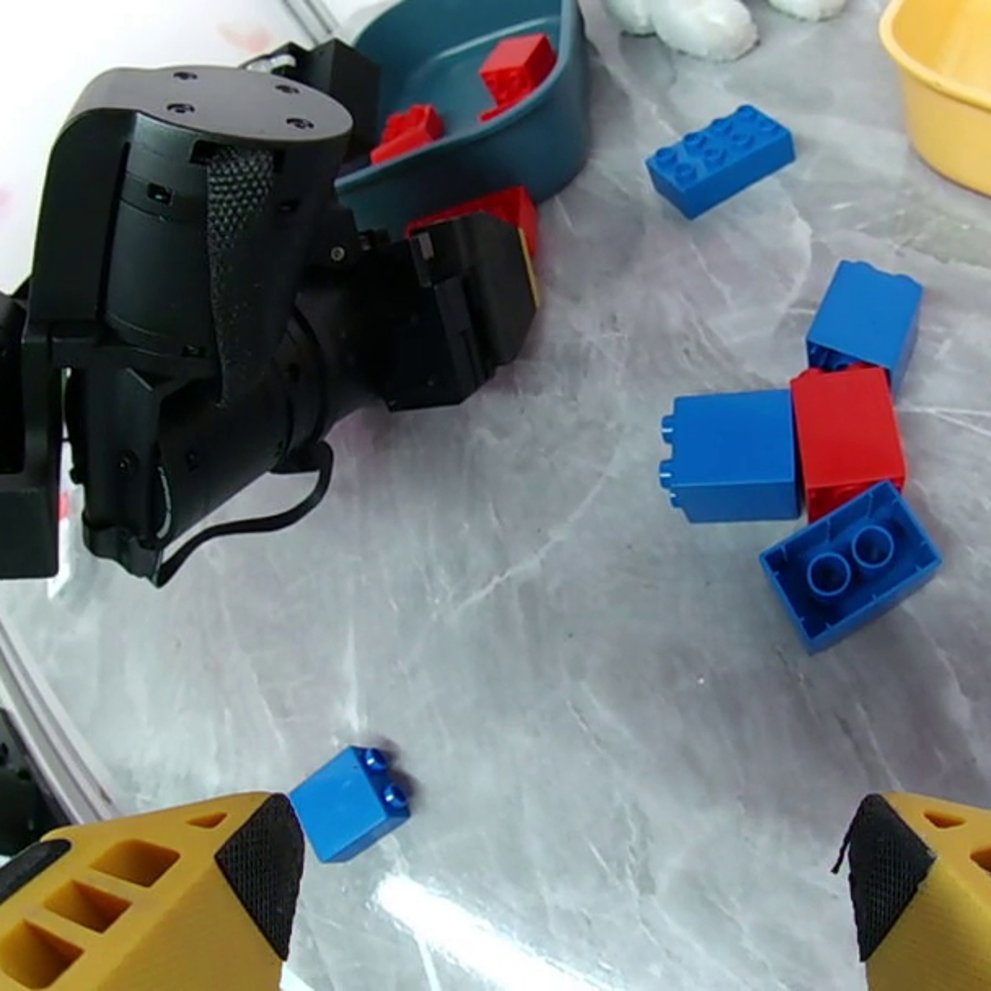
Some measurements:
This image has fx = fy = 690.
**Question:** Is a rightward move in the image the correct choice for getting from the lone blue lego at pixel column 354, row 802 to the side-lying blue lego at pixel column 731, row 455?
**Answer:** yes

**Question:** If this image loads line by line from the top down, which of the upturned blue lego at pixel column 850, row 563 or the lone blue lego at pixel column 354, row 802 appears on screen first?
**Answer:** the upturned blue lego

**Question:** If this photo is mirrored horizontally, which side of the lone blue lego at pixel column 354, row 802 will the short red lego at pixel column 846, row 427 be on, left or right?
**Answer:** left

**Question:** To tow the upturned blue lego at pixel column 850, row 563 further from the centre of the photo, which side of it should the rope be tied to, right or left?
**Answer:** right

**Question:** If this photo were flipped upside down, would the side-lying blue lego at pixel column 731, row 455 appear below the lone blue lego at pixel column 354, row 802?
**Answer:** yes

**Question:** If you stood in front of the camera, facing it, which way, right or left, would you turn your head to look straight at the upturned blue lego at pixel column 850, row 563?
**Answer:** left

